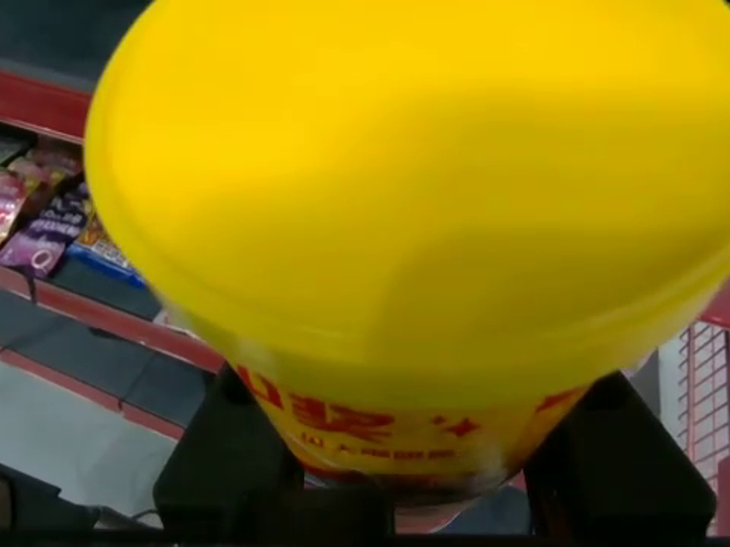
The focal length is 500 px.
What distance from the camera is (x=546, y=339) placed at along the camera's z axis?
0.04 metres

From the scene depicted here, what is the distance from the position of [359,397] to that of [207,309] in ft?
0.05

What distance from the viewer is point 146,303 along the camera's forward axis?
0.75 metres

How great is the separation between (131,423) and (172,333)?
22.17 inches

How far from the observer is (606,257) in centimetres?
4.5

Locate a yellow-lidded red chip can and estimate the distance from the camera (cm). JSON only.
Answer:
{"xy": [441, 198], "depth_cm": 4.7}

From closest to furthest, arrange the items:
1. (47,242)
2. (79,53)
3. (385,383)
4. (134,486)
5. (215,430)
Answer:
(385,383), (215,430), (79,53), (47,242), (134,486)

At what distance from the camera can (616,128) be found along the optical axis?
50 millimetres

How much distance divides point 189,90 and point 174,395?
1156mm

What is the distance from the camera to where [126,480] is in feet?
3.61

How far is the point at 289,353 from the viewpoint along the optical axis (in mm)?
44

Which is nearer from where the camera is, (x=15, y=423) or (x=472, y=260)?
(x=472, y=260)

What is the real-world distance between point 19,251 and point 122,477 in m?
0.58

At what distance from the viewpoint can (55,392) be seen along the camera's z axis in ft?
3.90

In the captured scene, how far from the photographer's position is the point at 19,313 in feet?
3.99

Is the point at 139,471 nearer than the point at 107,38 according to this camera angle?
No

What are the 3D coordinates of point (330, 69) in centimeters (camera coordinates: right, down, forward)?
(-0.4, -2.2, 5.4)

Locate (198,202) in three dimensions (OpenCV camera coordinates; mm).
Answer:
(-16, -7, 48)
